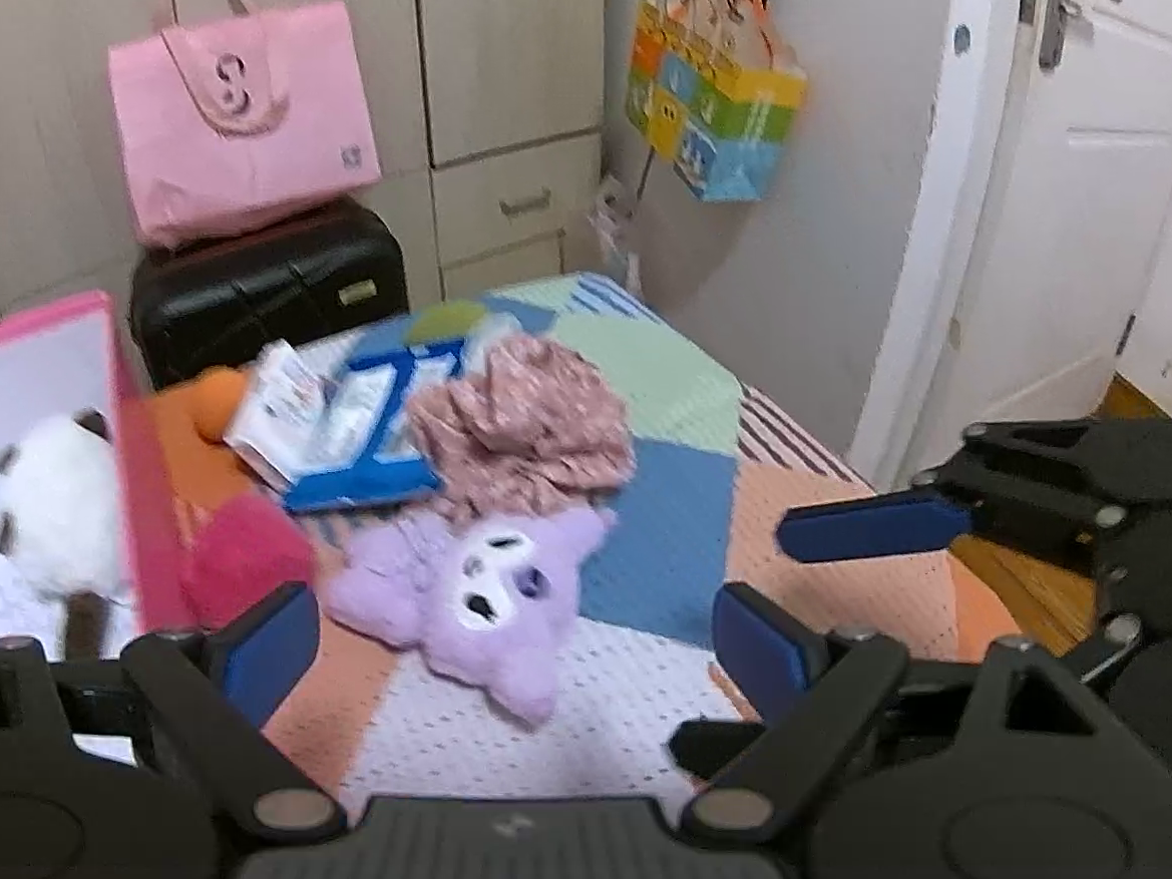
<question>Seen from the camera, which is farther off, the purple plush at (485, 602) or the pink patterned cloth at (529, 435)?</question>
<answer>the pink patterned cloth</answer>
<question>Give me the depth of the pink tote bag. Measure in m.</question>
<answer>0.847 meters</answer>
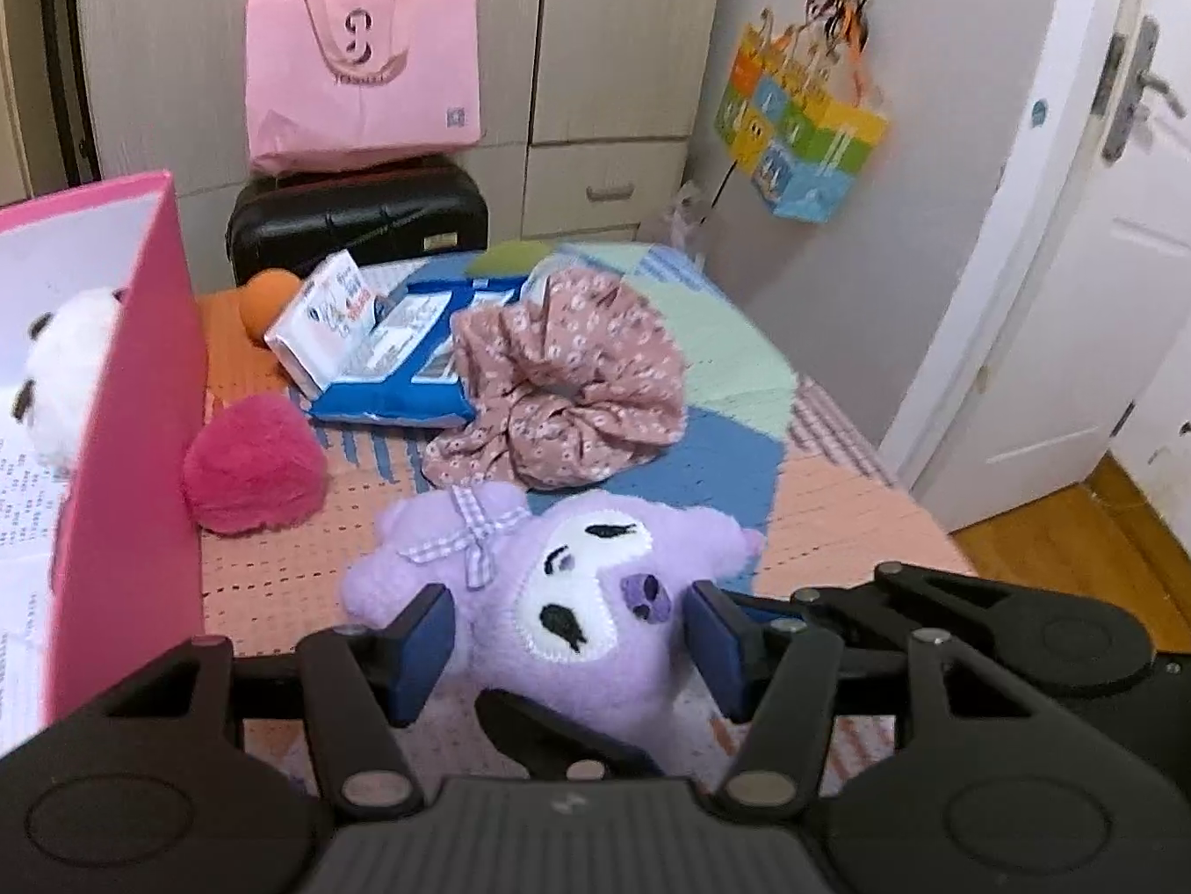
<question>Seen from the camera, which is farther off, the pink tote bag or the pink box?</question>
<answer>the pink tote bag</answer>
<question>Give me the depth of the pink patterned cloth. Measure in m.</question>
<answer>0.270 meters</answer>
